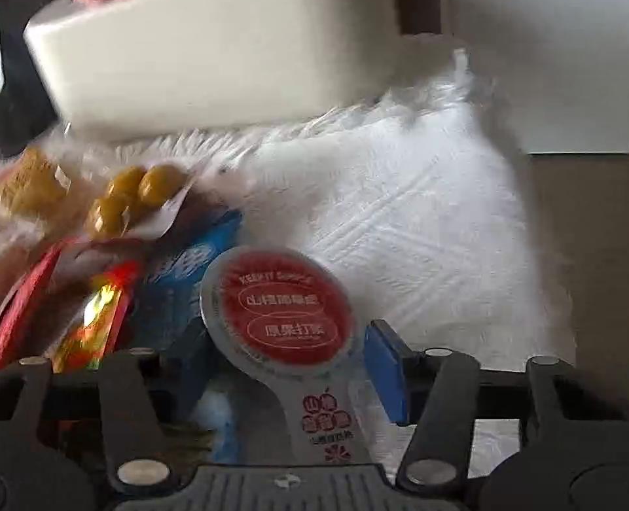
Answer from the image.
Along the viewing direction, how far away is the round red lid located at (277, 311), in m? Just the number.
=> 0.134
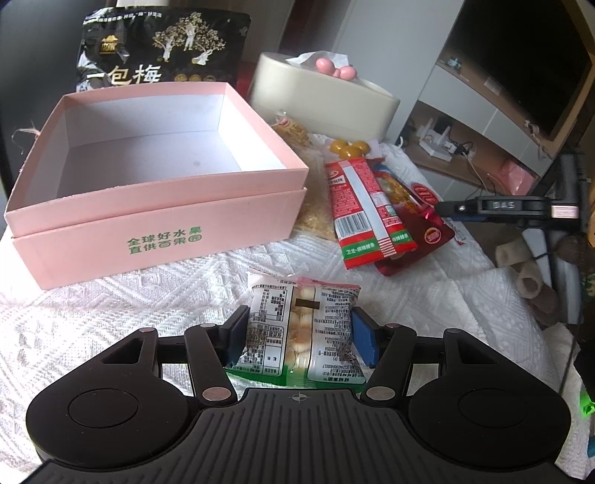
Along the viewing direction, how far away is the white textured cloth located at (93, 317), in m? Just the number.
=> 0.125
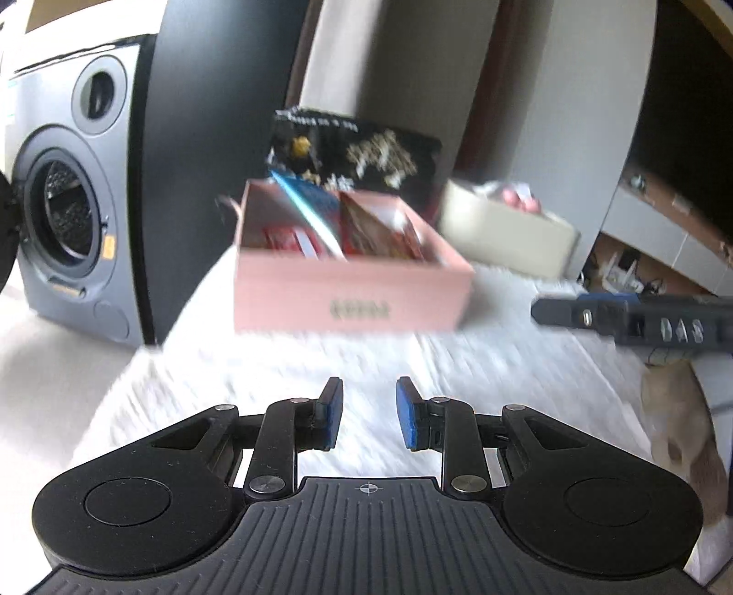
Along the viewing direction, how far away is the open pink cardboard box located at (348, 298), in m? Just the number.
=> 0.259
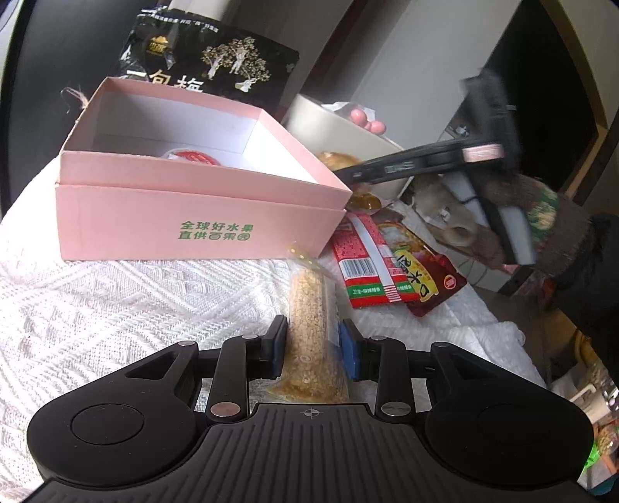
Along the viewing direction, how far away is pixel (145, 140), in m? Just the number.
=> 0.264
